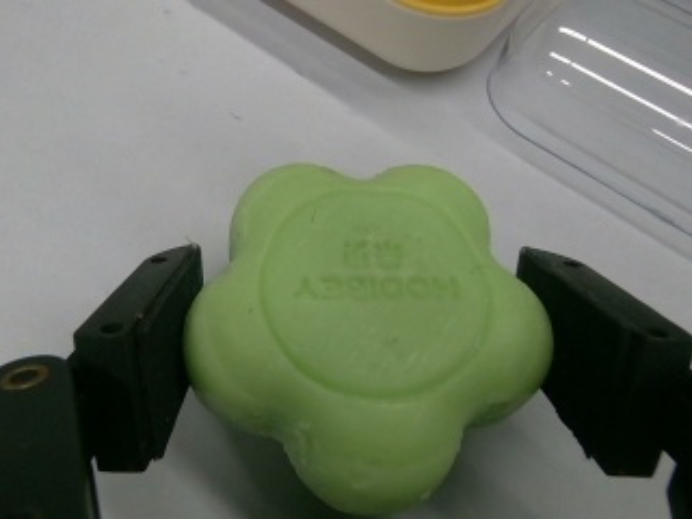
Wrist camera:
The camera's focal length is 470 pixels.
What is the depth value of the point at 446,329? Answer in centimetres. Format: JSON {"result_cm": 6.9}
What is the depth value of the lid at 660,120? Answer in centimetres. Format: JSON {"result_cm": 15.5}
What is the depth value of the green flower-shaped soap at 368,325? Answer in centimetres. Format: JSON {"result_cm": 6.8}
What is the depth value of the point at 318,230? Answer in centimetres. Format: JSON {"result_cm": 7.4}
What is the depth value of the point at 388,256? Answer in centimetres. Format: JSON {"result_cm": 7.3}
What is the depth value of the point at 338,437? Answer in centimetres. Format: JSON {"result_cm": 6.3}
